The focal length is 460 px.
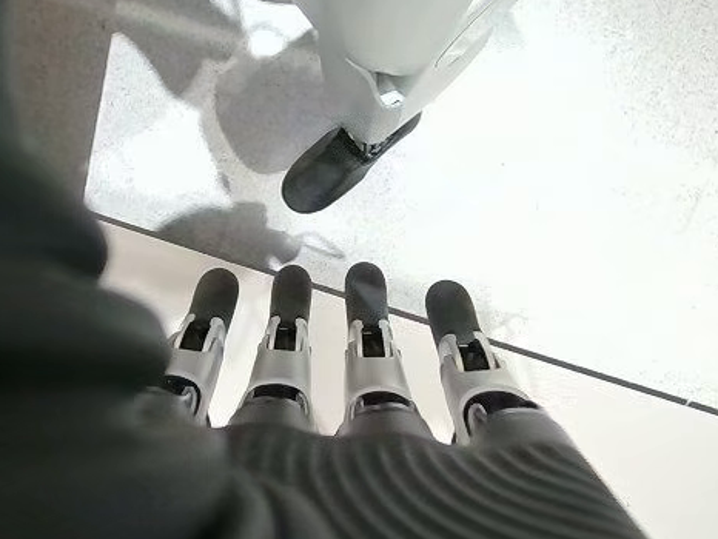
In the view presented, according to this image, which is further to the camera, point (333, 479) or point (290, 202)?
point (290, 202)

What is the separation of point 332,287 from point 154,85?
334mm

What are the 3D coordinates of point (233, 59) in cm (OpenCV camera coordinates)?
(-14.9, -24.9, 53.4)

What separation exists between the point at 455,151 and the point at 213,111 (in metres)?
0.294

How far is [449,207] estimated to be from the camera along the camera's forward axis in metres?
0.582

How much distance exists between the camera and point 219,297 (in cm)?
12.7

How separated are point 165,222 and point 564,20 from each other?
51.0 centimetres

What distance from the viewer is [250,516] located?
54 millimetres

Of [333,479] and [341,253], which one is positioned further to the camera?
[341,253]

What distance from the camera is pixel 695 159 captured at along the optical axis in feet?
1.859

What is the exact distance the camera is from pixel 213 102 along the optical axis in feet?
1.784

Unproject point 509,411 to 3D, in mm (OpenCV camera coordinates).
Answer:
(29, 28, 92)

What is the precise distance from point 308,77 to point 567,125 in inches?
11.70

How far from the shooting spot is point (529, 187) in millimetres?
575

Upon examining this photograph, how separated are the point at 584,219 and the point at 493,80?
0.635 feet

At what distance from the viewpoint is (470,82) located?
0.549 m

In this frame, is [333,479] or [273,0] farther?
[273,0]

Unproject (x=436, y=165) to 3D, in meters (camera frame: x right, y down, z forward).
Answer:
(0.090, -0.124, 0.571)

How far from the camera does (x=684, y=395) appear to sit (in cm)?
63.0

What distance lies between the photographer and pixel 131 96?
0.545m

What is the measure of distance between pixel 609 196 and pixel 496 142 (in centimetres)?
14.3
